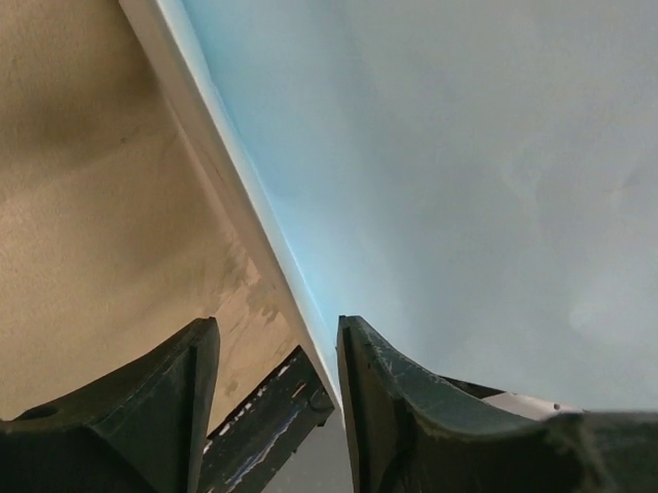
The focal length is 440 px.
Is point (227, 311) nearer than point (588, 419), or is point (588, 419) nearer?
point (588, 419)

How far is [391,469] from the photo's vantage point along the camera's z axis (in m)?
0.08

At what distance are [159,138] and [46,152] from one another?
5.4cm

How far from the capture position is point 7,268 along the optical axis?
0.554 ft

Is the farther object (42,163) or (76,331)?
(76,331)

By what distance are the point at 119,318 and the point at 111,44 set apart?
13.0 centimetres

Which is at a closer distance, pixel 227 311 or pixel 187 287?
pixel 187 287

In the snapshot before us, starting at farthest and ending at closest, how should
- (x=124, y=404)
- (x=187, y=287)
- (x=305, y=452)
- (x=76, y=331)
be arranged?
1. (x=305, y=452)
2. (x=187, y=287)
3. (x=76, y=331)
4. (x=124, y=404)

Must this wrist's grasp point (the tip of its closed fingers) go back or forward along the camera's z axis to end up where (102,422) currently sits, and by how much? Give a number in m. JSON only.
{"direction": "back", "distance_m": 0.085}

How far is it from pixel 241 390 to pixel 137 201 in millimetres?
187

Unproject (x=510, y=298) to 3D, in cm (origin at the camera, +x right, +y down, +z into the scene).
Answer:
(6.8, 1.9, 16.9)

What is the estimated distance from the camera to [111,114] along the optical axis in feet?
0.61

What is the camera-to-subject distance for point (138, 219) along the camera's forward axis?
21.3cm

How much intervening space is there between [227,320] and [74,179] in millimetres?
145

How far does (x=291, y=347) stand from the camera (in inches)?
15.00

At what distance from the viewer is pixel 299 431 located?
42.9 cm

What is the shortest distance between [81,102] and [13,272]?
7.5 cm

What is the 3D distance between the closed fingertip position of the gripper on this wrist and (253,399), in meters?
0.23

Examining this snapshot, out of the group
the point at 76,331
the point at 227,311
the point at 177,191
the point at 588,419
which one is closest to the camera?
the point at 588,419

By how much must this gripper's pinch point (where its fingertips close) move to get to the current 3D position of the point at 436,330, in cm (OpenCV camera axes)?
(6.1, 0.9, 4.0)

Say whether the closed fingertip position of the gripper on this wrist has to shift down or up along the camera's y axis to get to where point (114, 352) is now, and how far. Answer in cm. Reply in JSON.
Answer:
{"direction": "down", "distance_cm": 3.0}

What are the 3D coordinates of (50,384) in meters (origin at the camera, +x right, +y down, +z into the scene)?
(-0.132, 0.066, 0.200)

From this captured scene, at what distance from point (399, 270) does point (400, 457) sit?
0.361 ft

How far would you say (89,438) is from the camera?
0.06 metres

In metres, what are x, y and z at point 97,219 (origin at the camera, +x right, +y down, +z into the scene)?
(-0.106, -0.012, 0.195)

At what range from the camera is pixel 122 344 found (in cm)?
22.8

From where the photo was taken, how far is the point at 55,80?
164mm
